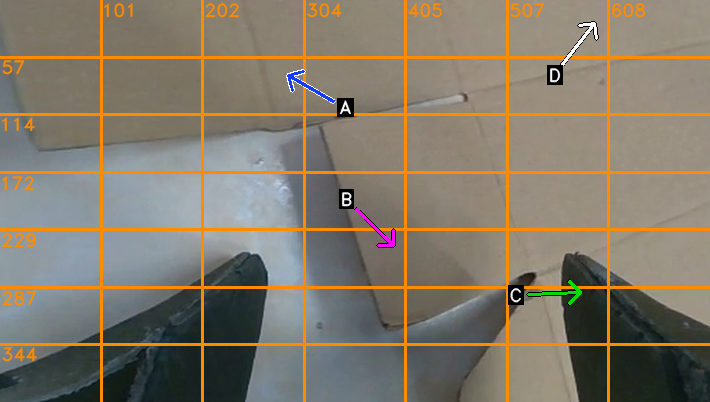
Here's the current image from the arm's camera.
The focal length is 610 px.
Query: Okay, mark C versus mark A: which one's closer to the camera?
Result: mark C
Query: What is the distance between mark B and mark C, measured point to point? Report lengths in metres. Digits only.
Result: 0.055
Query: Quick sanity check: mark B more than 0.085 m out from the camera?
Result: yes
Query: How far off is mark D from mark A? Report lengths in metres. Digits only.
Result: 0.115
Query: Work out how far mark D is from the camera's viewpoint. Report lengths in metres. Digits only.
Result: 0.207
